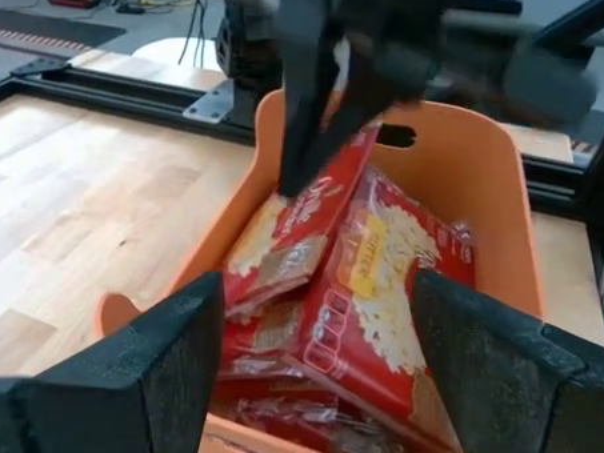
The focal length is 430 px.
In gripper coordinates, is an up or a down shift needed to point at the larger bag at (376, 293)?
The gripper should go down.
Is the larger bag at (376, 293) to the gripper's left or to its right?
Right.
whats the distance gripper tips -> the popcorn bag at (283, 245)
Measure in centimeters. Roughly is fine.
12 centimeters.
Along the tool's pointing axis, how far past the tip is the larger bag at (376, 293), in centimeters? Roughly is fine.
10 centimeters.
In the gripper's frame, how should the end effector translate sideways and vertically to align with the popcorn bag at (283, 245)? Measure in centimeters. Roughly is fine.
Left by 1 centimeter / down by 4 centimeters.
